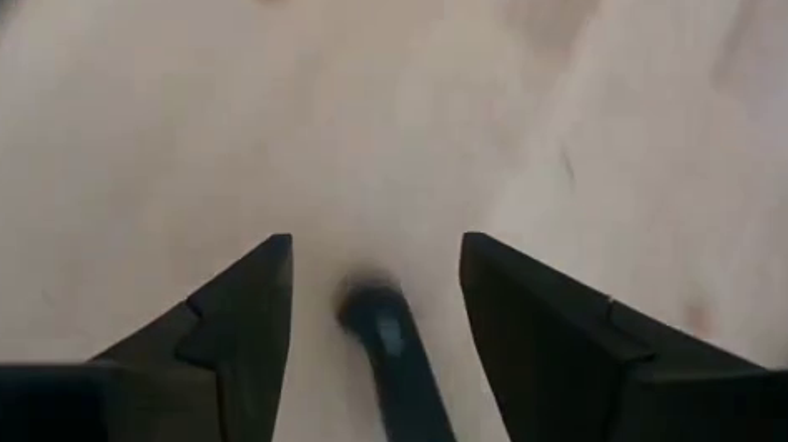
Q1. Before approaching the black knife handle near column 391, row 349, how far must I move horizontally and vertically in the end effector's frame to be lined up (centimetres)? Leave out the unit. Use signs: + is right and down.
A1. 0.8, 4.7

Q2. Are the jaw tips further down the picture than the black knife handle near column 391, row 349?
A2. no

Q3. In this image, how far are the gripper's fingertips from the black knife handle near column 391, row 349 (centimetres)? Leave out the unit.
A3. 5.5

